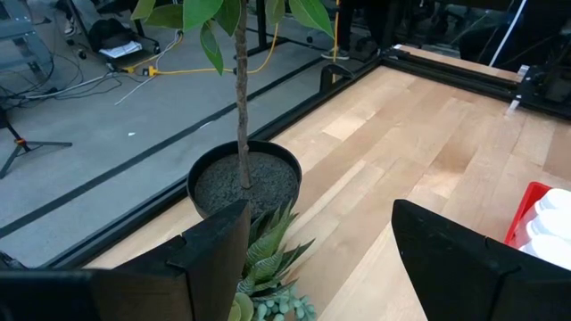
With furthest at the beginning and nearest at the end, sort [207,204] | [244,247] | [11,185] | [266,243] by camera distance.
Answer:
1. [11,185]
2. [207,204]
3. [266,243]
4. [244,247]

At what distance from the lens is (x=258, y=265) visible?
22.7cm

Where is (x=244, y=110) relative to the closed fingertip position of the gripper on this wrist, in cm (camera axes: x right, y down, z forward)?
(-4.9, -6.7, 14.7)

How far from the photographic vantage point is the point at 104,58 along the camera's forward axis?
3286 mm

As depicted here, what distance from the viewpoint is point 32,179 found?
1.815m

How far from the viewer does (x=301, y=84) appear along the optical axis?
9.387 feet

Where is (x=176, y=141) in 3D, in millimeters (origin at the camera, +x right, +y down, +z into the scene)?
(-834, -171, 2144)

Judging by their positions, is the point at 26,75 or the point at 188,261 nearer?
the point at 188,261

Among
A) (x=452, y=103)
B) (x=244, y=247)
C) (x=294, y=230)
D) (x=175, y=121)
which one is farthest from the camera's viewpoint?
(x=175, y=121)

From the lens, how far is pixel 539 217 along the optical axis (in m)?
0.318

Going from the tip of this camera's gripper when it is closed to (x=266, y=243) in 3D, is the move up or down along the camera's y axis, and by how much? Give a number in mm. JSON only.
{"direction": "down", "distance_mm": 45}

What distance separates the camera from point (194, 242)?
74 millimetres

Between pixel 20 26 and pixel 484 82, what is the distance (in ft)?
11.785

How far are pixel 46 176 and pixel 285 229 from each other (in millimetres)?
2237

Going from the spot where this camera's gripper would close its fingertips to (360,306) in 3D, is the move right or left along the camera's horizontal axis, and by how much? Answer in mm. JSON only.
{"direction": "right", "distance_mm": 65}

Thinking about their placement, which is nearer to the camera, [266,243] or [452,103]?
[266,243]

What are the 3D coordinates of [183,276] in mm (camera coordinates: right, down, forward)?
(-23, 25, 64)

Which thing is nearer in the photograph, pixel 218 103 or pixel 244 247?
pixel 244 247

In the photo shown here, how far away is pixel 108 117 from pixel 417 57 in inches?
96.92

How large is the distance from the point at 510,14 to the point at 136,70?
3269 millimetres

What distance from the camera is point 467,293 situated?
6.2cm

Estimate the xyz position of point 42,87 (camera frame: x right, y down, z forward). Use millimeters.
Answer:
(-2380, -740, 2762)

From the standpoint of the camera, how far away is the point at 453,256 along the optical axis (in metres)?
0.066

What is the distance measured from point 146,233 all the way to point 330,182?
0.862ft

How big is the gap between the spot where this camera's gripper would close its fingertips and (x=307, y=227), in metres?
0.272

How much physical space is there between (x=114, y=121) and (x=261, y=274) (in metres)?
2.578

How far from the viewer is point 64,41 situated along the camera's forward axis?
133.55 inches
